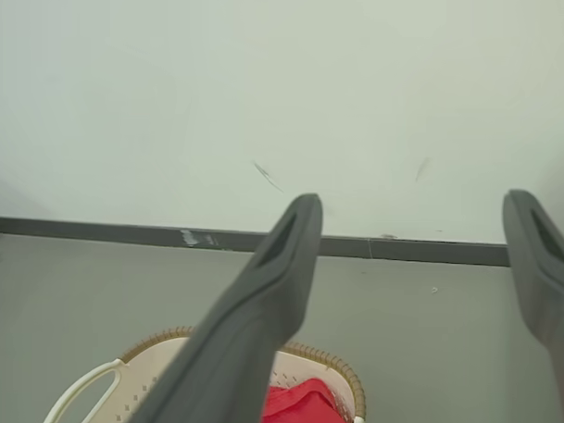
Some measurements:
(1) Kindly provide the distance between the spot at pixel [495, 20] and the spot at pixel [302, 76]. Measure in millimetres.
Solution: Approximately 264 millimetres
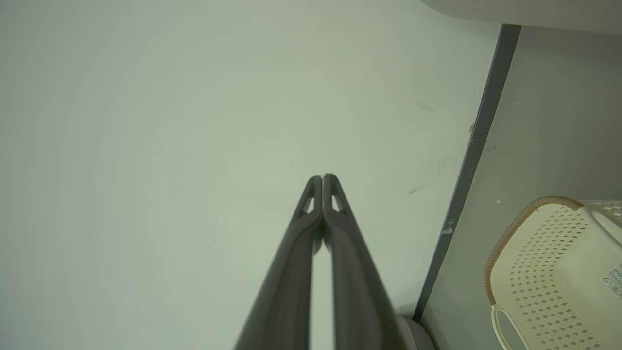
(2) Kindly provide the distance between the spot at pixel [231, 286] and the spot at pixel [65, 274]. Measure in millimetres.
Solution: Approximately 523 millimetres
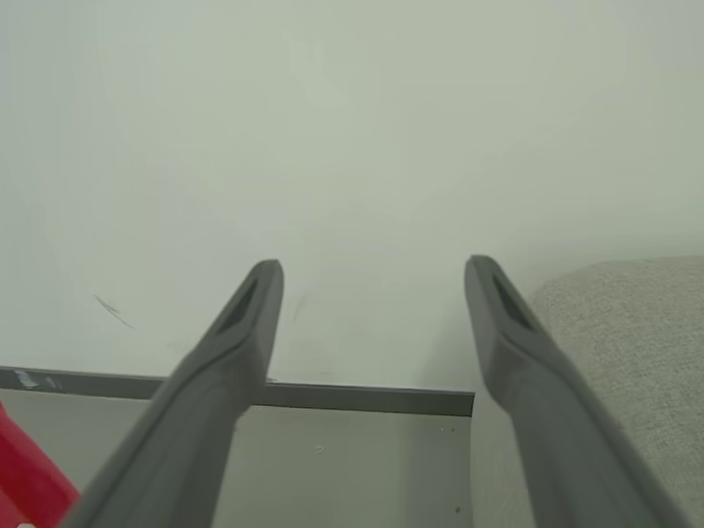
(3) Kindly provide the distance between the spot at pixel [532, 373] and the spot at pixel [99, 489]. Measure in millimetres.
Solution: Approximately 65 millimetres
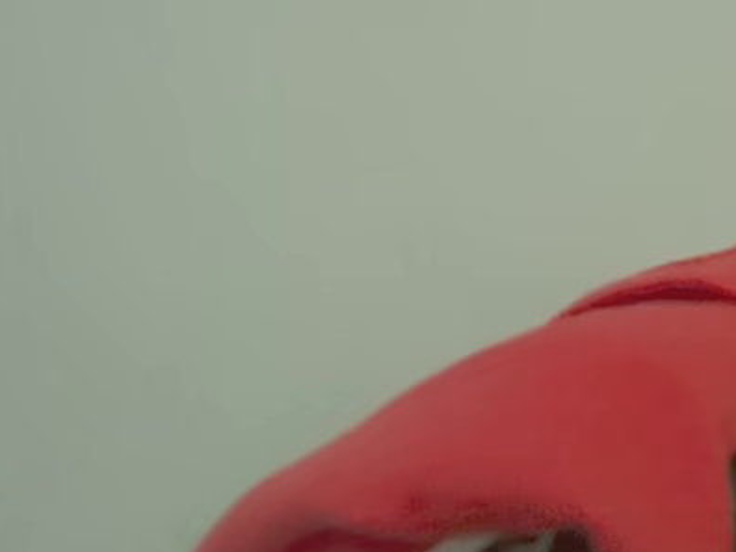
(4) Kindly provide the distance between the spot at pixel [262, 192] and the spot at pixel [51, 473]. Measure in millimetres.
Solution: Approximately 266 millimetres
